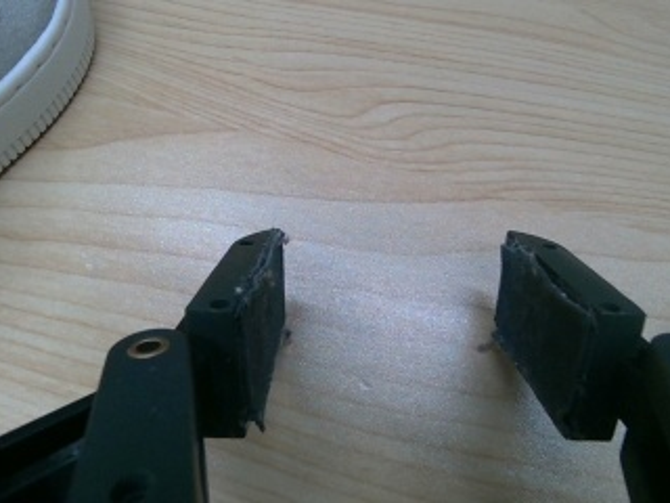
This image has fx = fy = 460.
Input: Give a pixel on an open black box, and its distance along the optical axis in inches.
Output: I don't see any open black box in this image.
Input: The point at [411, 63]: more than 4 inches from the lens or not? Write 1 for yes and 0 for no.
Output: 1
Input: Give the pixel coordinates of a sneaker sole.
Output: [28, 103]
